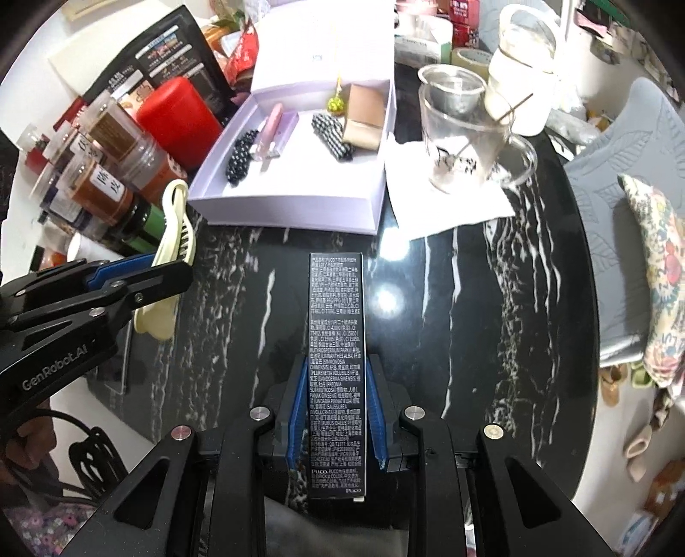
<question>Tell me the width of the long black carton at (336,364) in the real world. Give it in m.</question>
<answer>About 0.023 meters across.</answer>
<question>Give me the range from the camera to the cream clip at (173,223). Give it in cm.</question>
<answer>Around 12.5 centimeters.</answer>
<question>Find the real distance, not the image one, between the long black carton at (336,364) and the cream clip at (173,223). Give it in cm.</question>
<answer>Close to 11.7 centimeters.</answer>
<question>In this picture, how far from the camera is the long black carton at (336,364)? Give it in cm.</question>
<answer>It's 10.6 centimeters away.</answer>
